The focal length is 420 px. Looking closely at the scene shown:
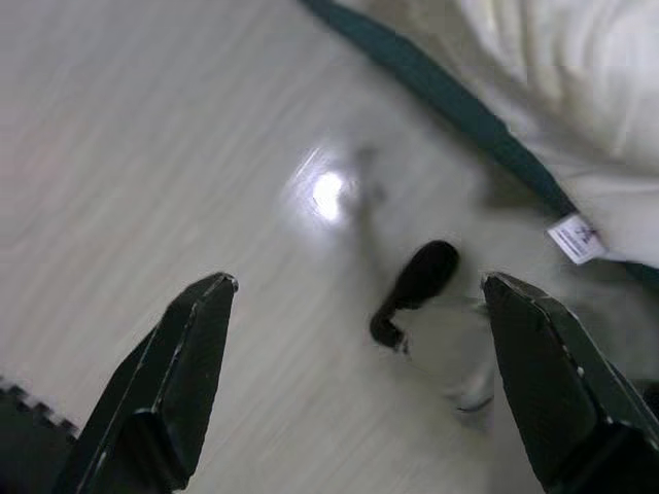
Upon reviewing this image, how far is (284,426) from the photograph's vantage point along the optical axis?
674 millimetres

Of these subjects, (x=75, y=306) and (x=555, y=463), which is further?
(x=75, y=306)

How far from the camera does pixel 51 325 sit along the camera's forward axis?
0.653 m

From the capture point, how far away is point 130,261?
64.1 centimetres

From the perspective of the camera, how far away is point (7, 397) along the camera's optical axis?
2.141 ft

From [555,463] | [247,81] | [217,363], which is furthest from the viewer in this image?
[247,81]

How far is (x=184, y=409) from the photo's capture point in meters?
0.077

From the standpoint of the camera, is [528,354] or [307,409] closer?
[528,354]

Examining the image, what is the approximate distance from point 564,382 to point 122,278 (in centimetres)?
67.8

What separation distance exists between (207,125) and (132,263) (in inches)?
9.56

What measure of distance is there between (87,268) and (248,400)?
32.7 cm

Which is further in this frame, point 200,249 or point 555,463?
point 200,249

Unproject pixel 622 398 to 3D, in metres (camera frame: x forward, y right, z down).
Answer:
(0.068, 0.048, 0.025)

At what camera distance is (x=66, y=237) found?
2.088ft

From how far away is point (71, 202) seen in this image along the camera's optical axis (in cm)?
63.1

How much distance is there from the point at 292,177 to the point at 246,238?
0.117 meters

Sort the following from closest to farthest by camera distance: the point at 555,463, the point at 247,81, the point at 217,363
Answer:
the point at 555,463
the point at 217,363
the point at 247,81

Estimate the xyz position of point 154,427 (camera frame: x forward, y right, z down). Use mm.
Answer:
(68, -29, 30)

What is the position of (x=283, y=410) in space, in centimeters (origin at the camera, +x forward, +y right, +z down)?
(67.0, -7.7, 26.6)

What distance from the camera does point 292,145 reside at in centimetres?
62.3

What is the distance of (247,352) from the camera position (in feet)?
2.159

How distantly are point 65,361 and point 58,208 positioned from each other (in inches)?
9.62

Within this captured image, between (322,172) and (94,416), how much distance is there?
579mm
